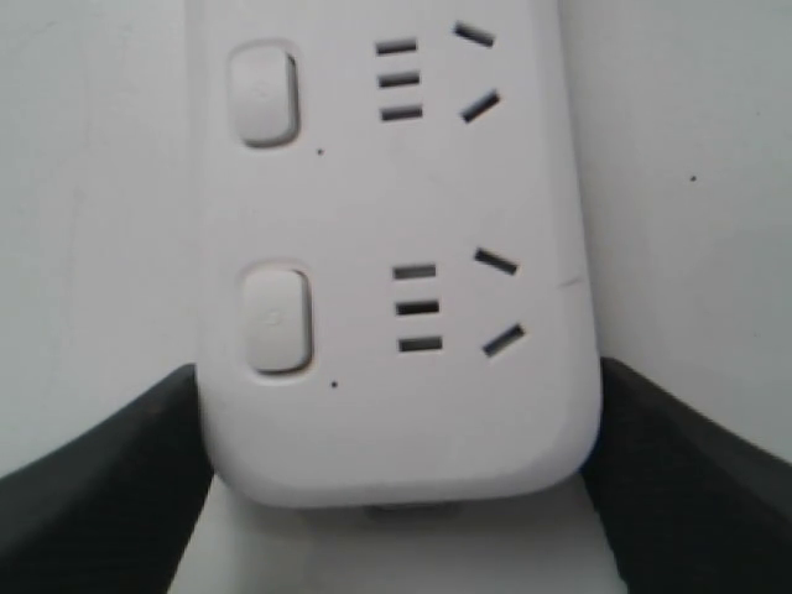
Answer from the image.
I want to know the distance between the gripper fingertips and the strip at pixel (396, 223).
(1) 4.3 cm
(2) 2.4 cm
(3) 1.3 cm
1
